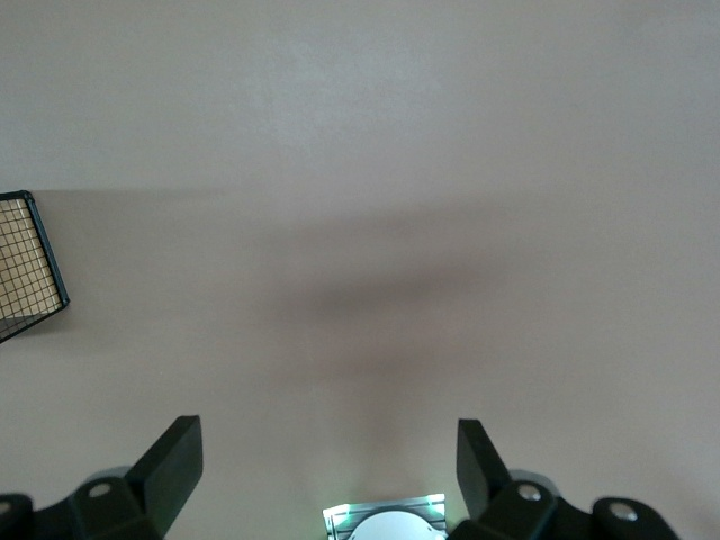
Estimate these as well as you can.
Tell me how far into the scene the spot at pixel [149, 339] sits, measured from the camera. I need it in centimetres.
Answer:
61.0 cm.
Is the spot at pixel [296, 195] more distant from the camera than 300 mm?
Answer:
Yep.
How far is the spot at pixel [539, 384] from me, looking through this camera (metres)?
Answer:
0.644 m.
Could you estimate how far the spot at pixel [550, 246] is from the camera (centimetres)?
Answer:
58.4 cm.
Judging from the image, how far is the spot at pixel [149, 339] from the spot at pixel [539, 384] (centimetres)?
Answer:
56.9 cm.
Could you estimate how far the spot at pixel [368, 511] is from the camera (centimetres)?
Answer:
70.5 cm.
